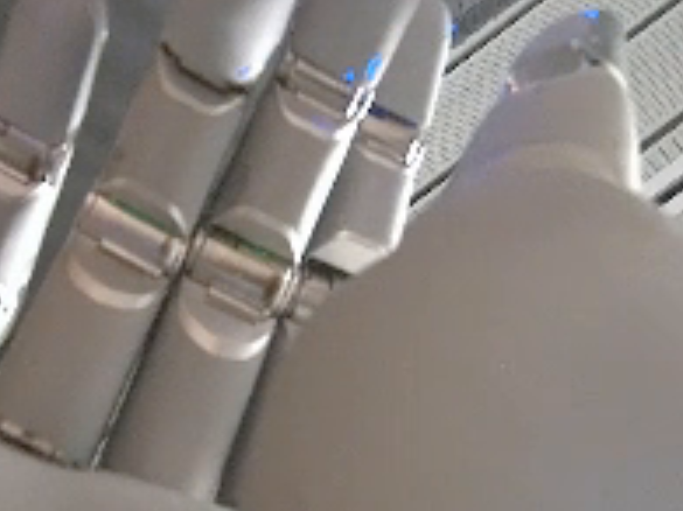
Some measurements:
- What depth would a depth sensor at the camera report for the spot at (180,407), in cm?
= 10.8
- please estimate depth for the spot at (257,327)
(Unit: cm)
= 11.3
- At what distance from the camera does the spot at (260,99) appear, in cm?
= 11.2
- Depth to the spot at (64,110), please. (Unit: cm)
= 11.4
- Tell me the distance between the spot at (306,225) and the spot at (89,29). (Unit: cm)
= 4.2
- camera to the spot at (75,320) distance pls
(Unit: cm)
= 10.4
- Distance of the spot at (306,225) from camera < 8.3 cm?
= no
